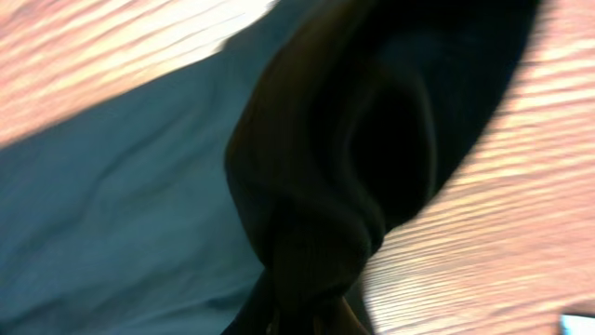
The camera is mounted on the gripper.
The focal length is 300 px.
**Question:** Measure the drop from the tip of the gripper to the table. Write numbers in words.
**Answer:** ten centimetres

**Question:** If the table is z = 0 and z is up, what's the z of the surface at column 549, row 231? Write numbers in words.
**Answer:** zero centimetres

